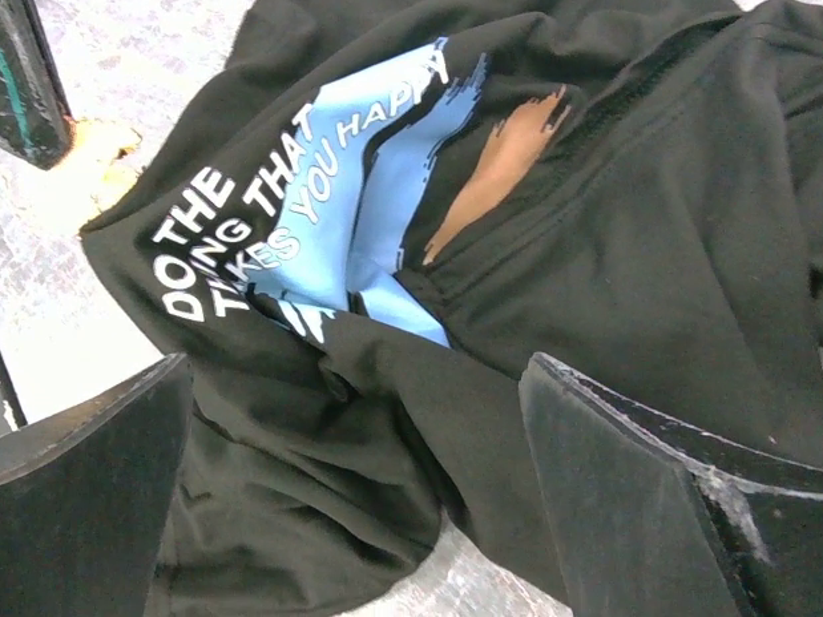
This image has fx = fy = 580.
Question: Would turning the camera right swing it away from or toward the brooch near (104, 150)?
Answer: away from

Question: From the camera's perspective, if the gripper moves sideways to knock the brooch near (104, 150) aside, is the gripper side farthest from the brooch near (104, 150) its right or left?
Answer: right

